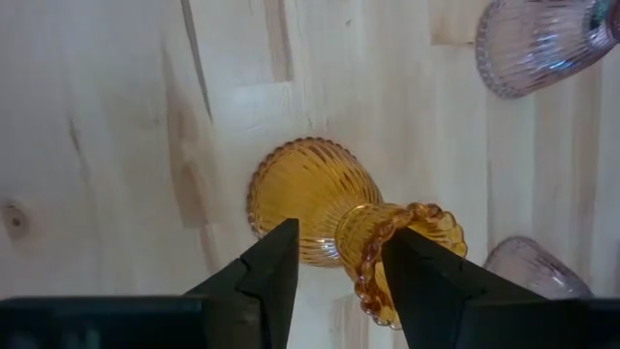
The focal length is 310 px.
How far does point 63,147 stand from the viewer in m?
0.129

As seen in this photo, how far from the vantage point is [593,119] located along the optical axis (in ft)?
0.819

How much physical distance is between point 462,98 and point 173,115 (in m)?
0.170

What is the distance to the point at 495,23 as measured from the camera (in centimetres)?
19.6

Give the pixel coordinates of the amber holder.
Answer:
(320, 199)

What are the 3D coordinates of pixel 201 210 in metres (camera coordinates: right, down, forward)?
(-0.055, 0.016, 0.153)

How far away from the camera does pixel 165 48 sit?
0.137 metres

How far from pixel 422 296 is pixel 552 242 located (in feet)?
0.827

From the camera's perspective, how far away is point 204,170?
15.1 cm

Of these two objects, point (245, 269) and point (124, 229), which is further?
point (124, 229)

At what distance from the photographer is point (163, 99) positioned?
0.140 metres

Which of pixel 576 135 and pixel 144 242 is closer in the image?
pixel 144 242

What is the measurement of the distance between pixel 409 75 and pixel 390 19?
1.26 inches

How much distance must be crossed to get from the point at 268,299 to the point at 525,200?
0.797ft

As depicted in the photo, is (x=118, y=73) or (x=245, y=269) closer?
(x=245, y=269)

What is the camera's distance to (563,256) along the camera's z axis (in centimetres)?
26.6

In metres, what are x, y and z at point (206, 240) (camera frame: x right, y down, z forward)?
(-0.053, 0.032, 0.156)

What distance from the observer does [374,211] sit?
0.364 feet
